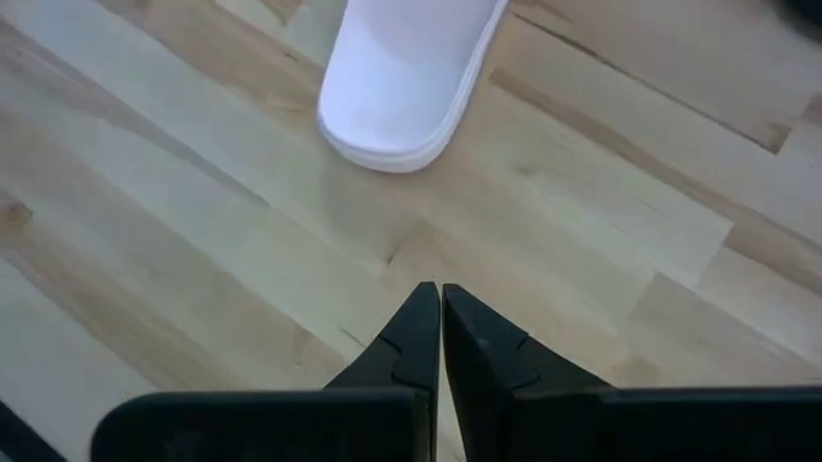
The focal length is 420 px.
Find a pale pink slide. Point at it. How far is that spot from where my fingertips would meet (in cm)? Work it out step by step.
Where the fingertips would meet: at (450, 302), depth ≈ 10.9 cm
Pale pink slide: at (412, 42), depth ≈ 24.8 cm
Forward = object depth - fingertip depth = 24.8 - 10.9 = 13.9 cm
Right of the fingertips ≈ -0.9 cm
Down from the fingertips ≈ -13.1 cm
Distance = sqrt(forward^2 + right^2 + down^2) = sqrt(13.9^2 + (-0.9)^2 + (-13.1)^2) = 19.1 cm
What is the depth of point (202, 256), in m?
0.250
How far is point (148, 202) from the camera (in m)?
0.259
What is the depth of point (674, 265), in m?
0.221
